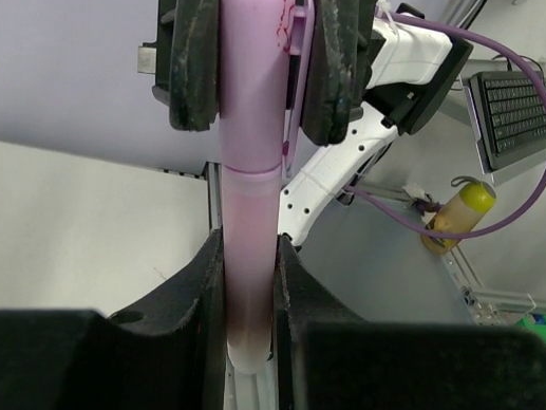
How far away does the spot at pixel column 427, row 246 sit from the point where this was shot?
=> About 899 mm.
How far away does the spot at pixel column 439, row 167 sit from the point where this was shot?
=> About 1046 mm.
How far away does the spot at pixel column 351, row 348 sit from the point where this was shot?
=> About 34 mm.
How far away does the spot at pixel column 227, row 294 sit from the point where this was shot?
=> About 121 mm.
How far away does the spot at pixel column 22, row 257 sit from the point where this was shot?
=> About 543 mm.
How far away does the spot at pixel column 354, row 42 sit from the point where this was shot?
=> About 77 mm.
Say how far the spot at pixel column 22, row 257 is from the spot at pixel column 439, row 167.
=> About 921 mm.
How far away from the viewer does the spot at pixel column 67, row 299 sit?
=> About 527 mm.
